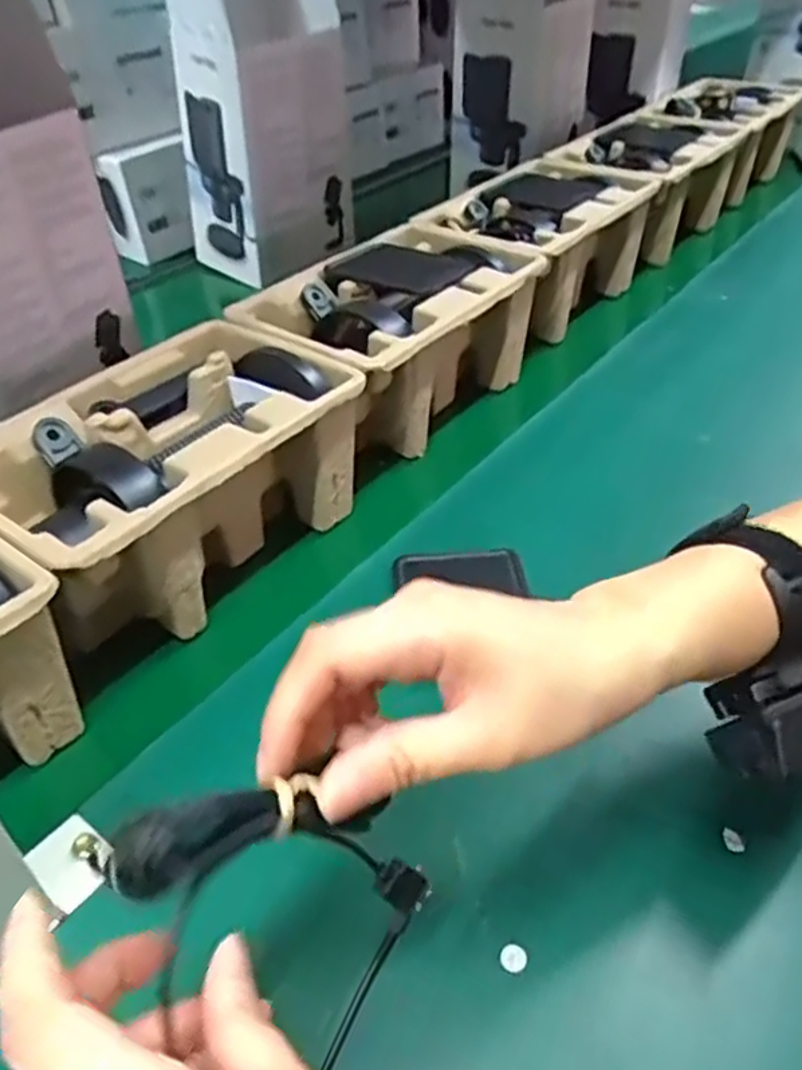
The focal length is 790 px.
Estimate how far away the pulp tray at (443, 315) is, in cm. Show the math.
Endpoints: (229, 306), (516, 382)
Physical size ~ 24.3 cm
Size in the image = sqrt((516 - 229)**2 + (382 - 306)**2) = 297 px
Distance from the camera = focal length * physical size / size in the image = 790 * 24.3 / 297 = 64.6 cm
